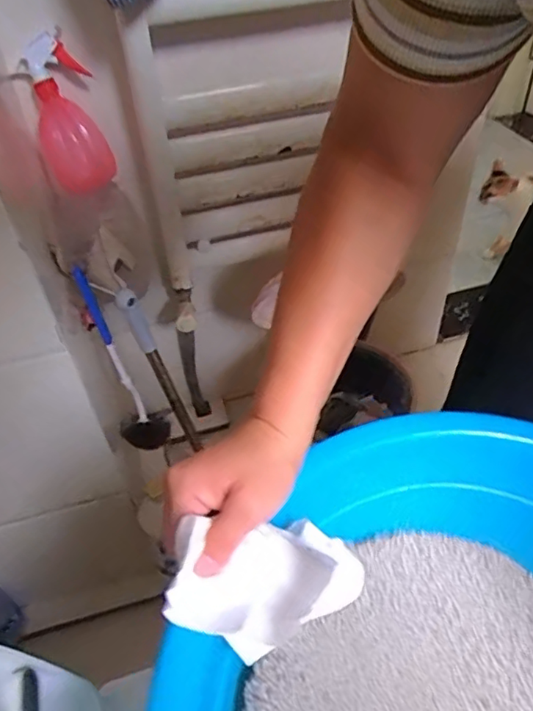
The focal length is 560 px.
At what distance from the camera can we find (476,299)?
146.2cm

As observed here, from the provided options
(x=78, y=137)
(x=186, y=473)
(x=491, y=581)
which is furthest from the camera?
(x=78, y=137)

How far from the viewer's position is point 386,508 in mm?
495

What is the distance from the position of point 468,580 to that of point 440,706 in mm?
114

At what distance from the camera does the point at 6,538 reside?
83.8 centimetres

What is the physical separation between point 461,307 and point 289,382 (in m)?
1.183

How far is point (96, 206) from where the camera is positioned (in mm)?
848

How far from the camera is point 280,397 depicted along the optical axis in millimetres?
378

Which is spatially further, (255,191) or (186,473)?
(255,191)

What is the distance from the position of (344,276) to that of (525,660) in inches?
13.90

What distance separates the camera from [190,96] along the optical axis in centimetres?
77.6

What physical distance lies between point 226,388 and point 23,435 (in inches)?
23.64

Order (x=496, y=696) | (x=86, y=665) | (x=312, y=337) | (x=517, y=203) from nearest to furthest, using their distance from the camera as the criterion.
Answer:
(x=312, y=337) < (x=496, y=696) < (x=86, y=665) < (x=517, y=203)

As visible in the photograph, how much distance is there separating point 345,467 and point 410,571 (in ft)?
0.388

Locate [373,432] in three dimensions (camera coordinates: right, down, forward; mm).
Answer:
(89, 65, 467)

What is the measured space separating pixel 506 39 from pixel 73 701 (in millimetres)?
544

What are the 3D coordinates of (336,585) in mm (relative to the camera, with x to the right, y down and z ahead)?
(43, 140, 339)

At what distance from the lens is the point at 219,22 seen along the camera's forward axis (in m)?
0.756

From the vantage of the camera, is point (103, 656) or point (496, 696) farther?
point (103, 656)

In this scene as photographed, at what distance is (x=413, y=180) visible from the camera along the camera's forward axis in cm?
37.5

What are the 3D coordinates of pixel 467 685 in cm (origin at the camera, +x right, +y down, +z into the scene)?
(15.6, 25.7, 43.4)

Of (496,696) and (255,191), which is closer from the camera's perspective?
(496,696)

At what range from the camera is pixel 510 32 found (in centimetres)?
27.3
